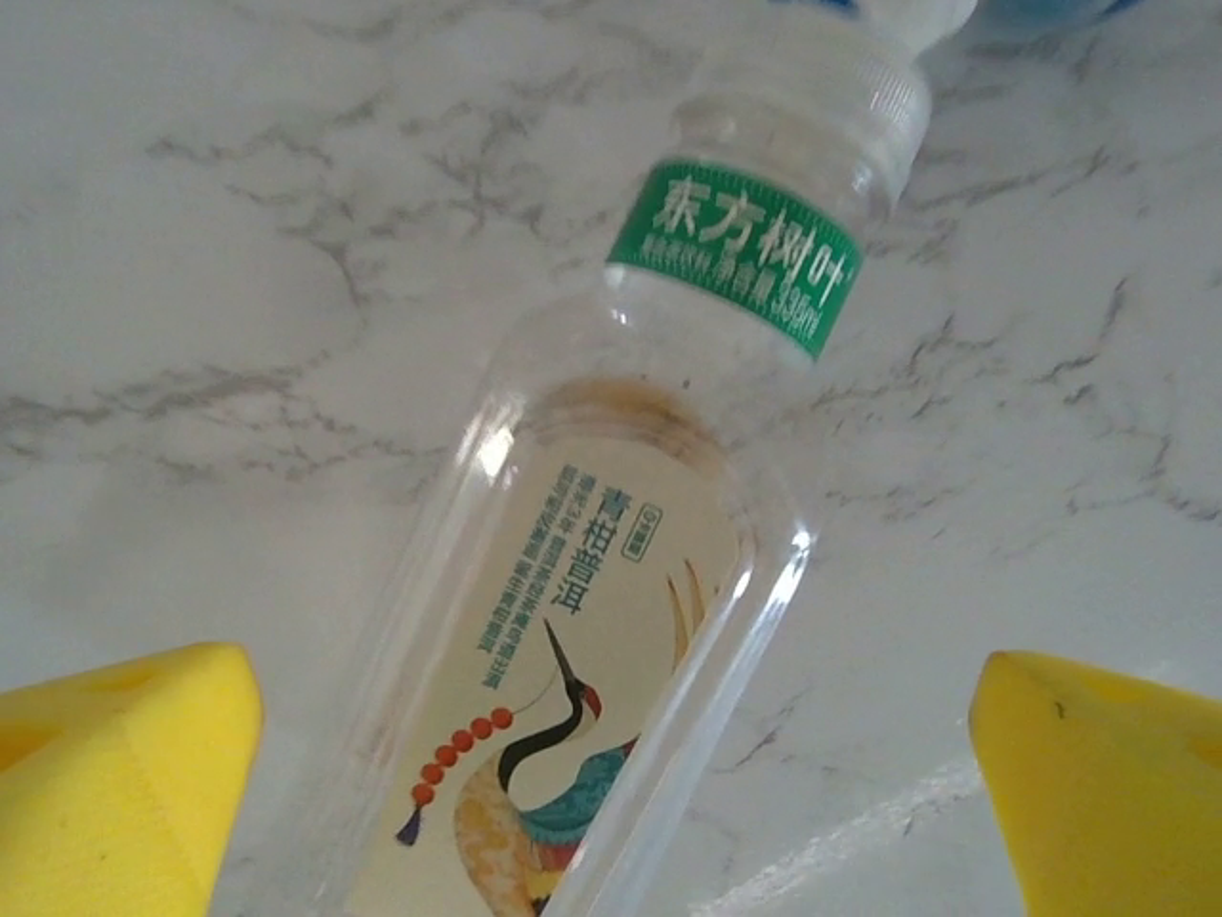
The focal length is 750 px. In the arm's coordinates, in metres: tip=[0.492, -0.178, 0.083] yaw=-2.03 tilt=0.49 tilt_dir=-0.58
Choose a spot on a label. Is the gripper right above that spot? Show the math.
Label: pixel (715, 228)
Where the gripper would land: (612, 669)
Offset right in the image ≈ 0.015 m
Offset up in the image ≈ 0.062 m
Image right, in the arm's axes = (cos(yaw), sin(yaw)) = (cos(-2.03), sin(-2.03)) = (-0.443, -0.896)
Image up, in the arm's axes = (-sin(yaw), cos(yaw)) = (0.896, -0.443)
Move = offset right × image right + offset up × image up = 0.015 × (-0.443, -0.896) + 0.062 × (0.896, -0.443) = (0.049, -0.041) m
New position = tip + move = (0.492, -0.178) + (0.049, -0.041) = (0.541, -0.219) m
Length of the move = √(0.049² + (-0.041)²) = 0.064 m
Lined up (within 0.02 m)? 0.064 ≥ 0.02, so no
